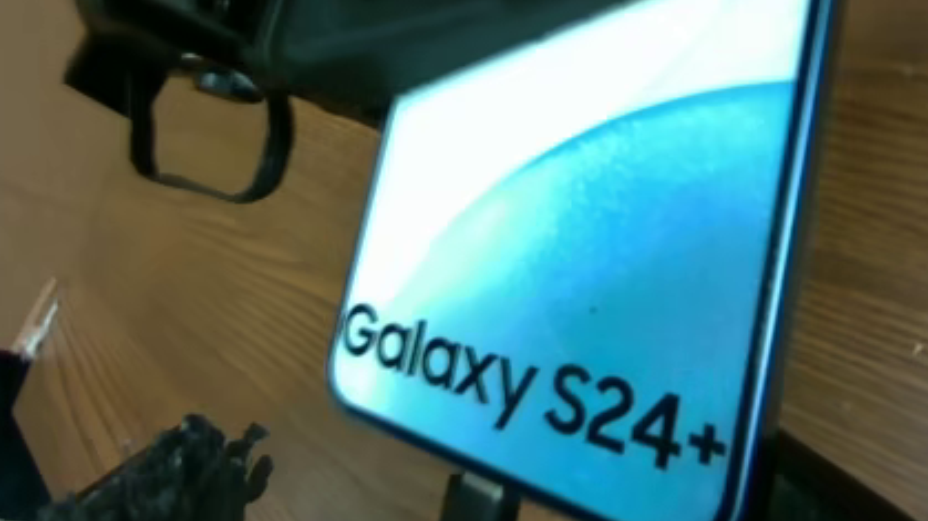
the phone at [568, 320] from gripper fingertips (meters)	0.021
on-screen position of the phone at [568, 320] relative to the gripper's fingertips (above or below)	above
